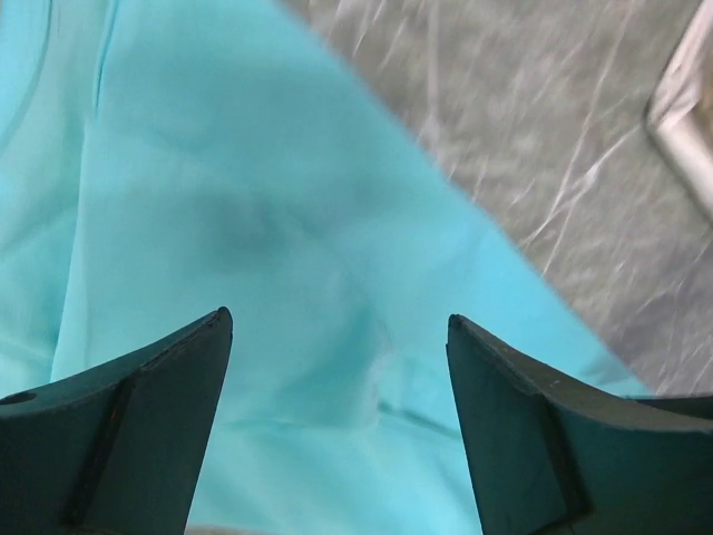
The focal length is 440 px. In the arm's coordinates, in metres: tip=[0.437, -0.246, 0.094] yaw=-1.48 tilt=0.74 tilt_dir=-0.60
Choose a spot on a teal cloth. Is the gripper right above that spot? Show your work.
Teal cloth: pixel (256, 223)
Where the gripper would land: (260, 256)
Error right in the image ≈ -0.001 m
Error up in the image ≈ 0.017 m
Image right, in the arm's axes = (cos(yaw), sin(yaw)) = (cos(-1.48), sin(-1.48)) = (0.091, -0.996)
Image up, in the arm's axes = (-sin(yaw), cos(yaw)) = (0.996, 0.091)
Move = error right · image right + error up · image up = -0.001 · (0.091, -0.996) + 0.017 · (0.996, 0.091) = (0.017, 0.003) m
Target = tip + move = (0.437, -0.246) + (0.017, 0.003) = (0.454, -0.243) m
Distance to move = √(0.017² + 0.003²) = 0.017 m
Lined up (within 0.02 m)? 0.017 < 0.02, so yes
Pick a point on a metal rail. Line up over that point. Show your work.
Metal rail: pixel (685, 112)
Where the gripper would land: (260, 256)
Error right in the image ≈ 0.301 m
Error up in the image ≈ 0.073 m
Image right, in the arm's axes = (cos(yaw), sin(yaw)) = (cos(-1.48), sin(-1.48)) = (0.091, -0.996)
Image up, in the arm's axes = (-sin(yaw), cos(yaw)) = (0.996, 0.091)
Move = error right · image right + error up · image up = 0.301 · (0.091, -0.996) + 0.073 · (0.996, 0.091) = (0.100, -0.293) m
Target = tip + move = (0.437, -0.246) + (0.100, -0.293) = (0.537, -0.539) m
Distance to move = √(0.100² + (-0.293)²) = 0.310 m
Already lined up (within 0.02 m)? 0.310 ≥ 0.02, so no
